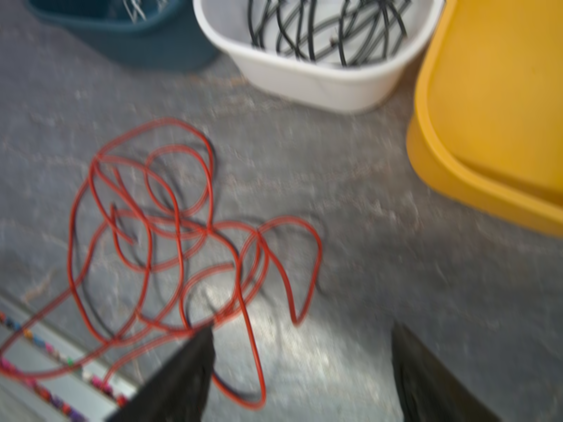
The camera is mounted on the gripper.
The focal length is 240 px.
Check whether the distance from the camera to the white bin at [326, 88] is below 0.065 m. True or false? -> false
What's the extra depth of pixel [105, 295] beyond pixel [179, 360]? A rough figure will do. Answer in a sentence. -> From the viewpoint, pixel [105, 295] is farther than pixel [179, 360] by approximately 0.15 m.
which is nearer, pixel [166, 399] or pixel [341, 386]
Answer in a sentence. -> Comparing how far pixel [166, 399] and pixel [341, 386] are from the camera, the nearer is pixel [166, 399].
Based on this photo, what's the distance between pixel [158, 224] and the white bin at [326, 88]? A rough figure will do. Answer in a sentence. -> The distance of pixel [158, 224] from the white bin at [326, 88] is about 0.18 m.
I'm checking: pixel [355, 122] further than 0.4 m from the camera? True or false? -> false
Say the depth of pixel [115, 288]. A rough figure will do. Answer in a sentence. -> In this image, the depth of pixel [115, 288] is roughly 0.23 m.
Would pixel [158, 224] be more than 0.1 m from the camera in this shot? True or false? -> true
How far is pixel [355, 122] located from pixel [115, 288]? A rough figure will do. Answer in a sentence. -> The distance of pixel [355, 122] from pixel [115, 288] is about 0.25 m.
